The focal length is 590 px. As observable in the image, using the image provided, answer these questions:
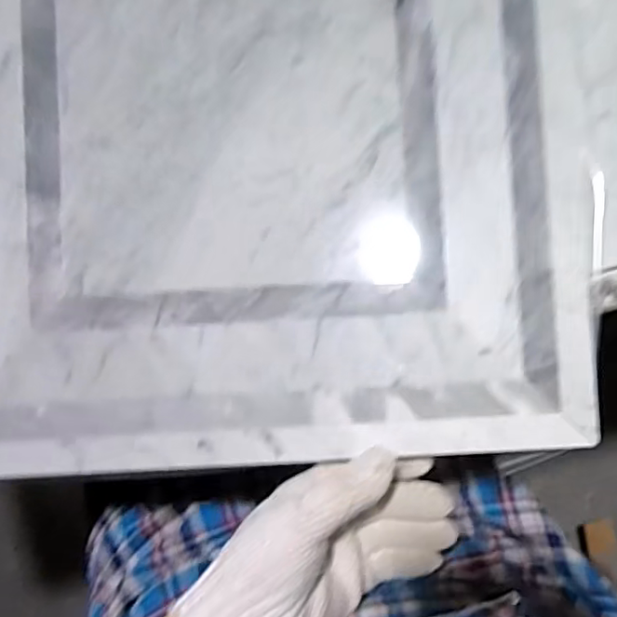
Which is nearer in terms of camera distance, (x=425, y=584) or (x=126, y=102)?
(x=425, y=584)

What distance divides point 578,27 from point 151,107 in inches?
10.06

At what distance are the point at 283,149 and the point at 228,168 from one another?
1.33 inches

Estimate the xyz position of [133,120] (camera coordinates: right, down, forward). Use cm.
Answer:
(-9.5, -10.5, 38.0)

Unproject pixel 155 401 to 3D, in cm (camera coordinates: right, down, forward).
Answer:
(-8.2, 5.6, 35.3)

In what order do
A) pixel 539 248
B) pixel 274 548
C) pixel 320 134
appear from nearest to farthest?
pixel 274 548
pixel 539 248
pixel 320 134

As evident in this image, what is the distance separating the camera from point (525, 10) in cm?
35.0

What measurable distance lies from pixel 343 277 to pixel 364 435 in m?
0.091

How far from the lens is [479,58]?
34.9 cm

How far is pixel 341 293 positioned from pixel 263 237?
0.056 m

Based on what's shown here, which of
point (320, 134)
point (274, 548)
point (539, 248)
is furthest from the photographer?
point (320, 134)

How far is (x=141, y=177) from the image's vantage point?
14.72 inches

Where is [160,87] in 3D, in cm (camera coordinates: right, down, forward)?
(-8.0, -12.5, 38.1)

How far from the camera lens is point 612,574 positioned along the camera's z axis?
79.6cm

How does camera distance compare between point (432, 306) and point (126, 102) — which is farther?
point (126, 102)

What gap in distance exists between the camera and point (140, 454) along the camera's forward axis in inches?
13.77

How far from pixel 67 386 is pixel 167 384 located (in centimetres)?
5.7

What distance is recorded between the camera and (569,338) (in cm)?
31.5

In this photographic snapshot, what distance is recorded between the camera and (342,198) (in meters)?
0.353

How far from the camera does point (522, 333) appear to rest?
0.318 m

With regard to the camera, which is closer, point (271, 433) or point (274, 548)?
point (274, 548)

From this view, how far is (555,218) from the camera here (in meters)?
0.329

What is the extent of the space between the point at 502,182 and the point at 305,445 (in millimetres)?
187
